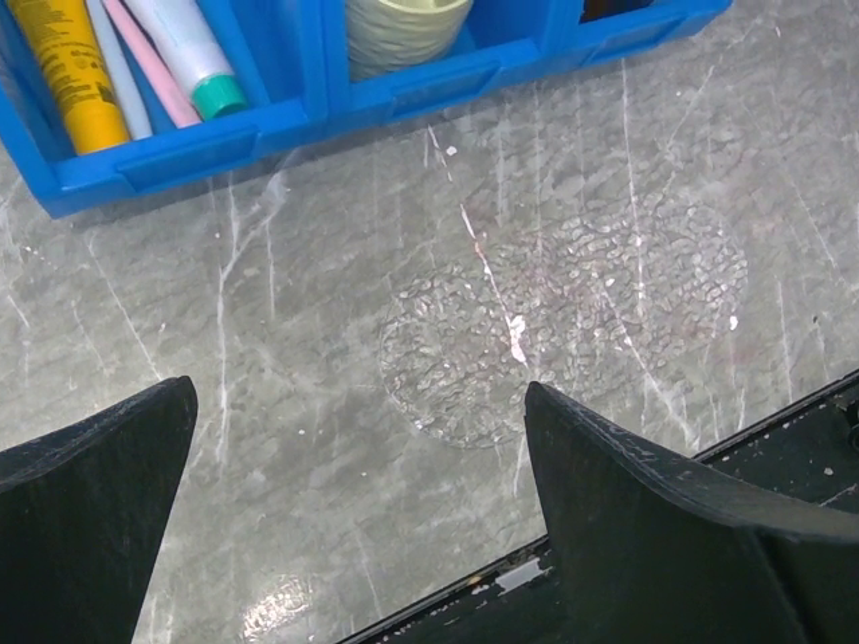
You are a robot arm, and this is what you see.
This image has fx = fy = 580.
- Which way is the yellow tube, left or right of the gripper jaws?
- Left.
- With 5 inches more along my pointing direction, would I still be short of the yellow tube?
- Yes.
